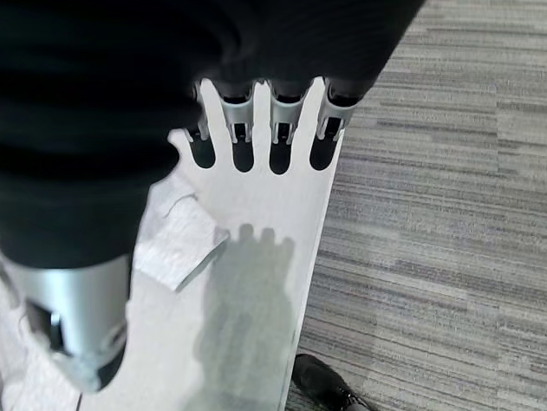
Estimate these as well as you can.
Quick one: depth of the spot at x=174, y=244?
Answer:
It's about 22 cm away.
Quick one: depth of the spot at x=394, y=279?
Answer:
It's about 64 cm away.
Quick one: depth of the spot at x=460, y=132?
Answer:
It's about 75 cm away.
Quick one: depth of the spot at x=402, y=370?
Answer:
It's about 56 cm away.
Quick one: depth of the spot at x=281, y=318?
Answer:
It's about 20 cm away.
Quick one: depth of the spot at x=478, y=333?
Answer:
It's about 57 cm away.
